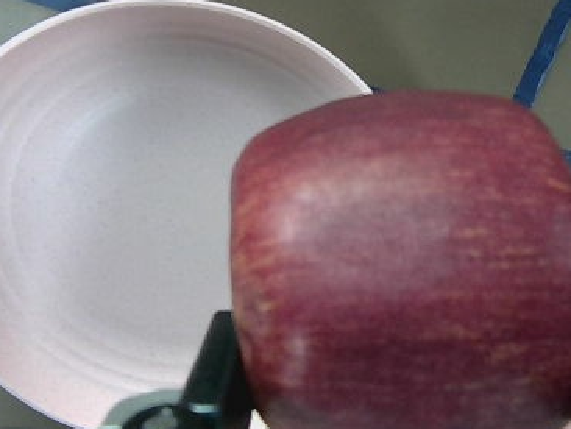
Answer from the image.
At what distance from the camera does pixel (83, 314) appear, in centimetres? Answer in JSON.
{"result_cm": 33.7}

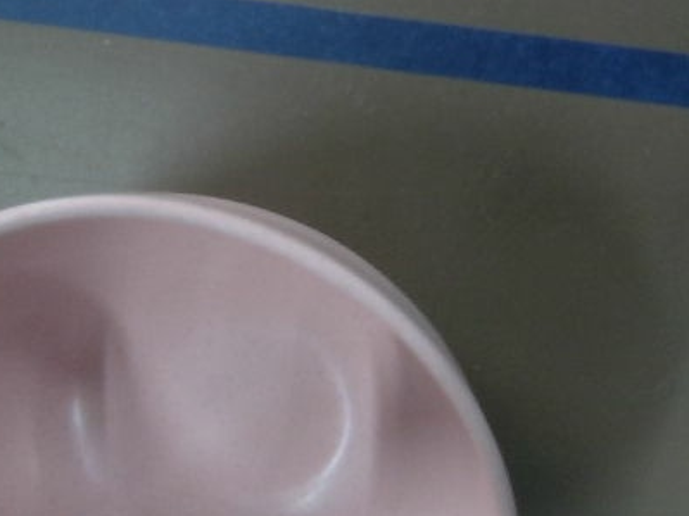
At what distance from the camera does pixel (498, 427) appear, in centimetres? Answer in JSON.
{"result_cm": 18.1}

